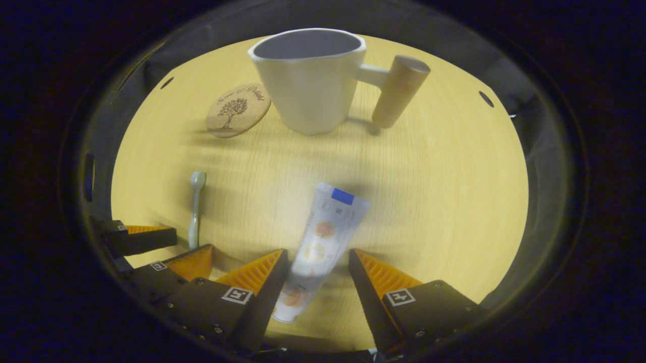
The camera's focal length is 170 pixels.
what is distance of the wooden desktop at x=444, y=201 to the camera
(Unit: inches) 6 inches
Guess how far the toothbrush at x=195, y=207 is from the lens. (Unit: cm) 14 centimetres
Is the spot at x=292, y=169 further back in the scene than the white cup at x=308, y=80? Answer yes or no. yes
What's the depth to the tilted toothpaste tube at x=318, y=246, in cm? 13 centimetres
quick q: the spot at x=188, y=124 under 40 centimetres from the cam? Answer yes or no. yes
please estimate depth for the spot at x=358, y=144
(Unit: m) 0.15 metres
